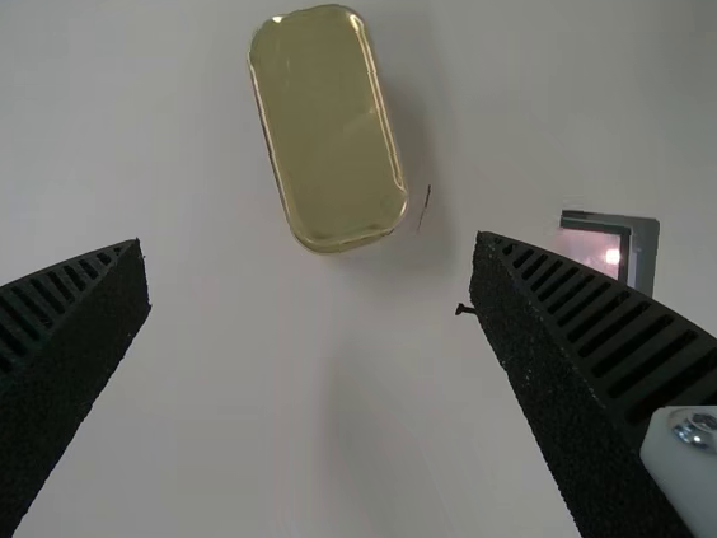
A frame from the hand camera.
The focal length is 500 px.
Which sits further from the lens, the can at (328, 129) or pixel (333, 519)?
pixel (333, 519)
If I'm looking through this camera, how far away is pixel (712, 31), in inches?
around 10in
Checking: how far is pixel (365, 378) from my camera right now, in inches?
around 10in
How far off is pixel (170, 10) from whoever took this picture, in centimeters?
around 25cm
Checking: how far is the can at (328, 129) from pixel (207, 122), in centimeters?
around 8cm
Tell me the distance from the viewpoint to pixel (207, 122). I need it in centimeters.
around 25cm
